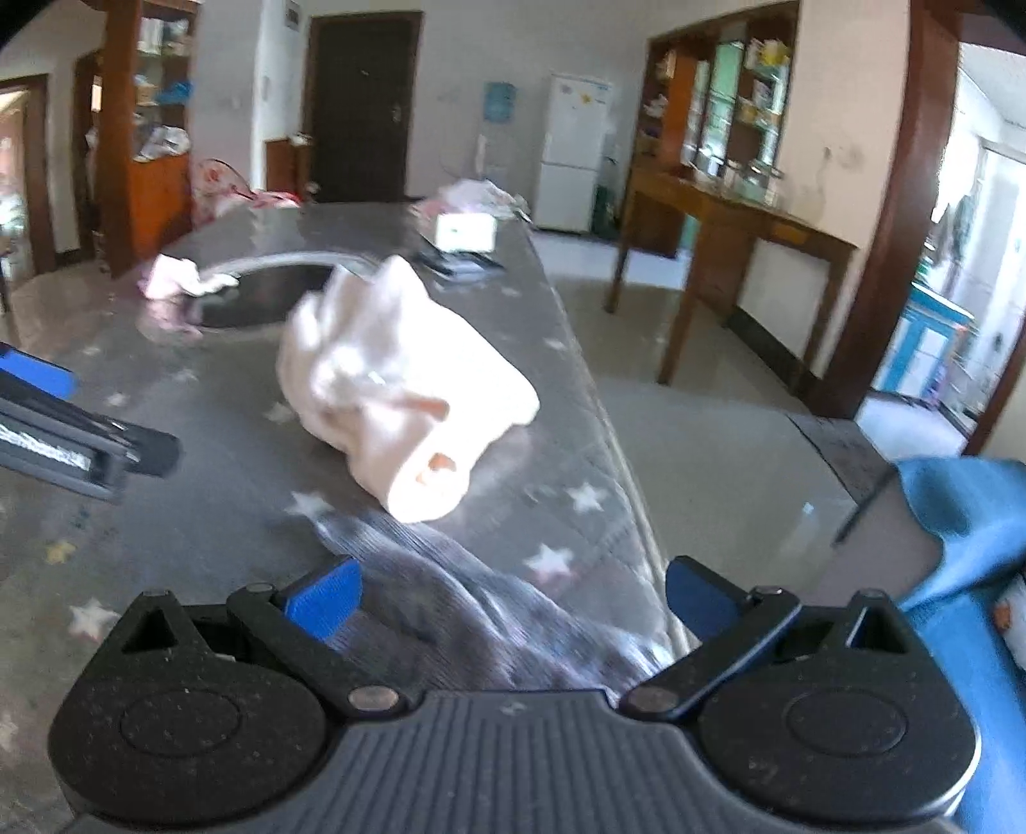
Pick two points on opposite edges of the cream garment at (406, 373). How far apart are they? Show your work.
Real size ≈ 10.9 cm
Endpoints: (335, 447), (461, 318)
Size in pixels = √((461 − 335)² + (447 − 318)²) = 180 px
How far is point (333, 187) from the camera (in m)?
3.819
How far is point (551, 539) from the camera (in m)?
0.247
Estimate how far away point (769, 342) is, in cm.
215.5
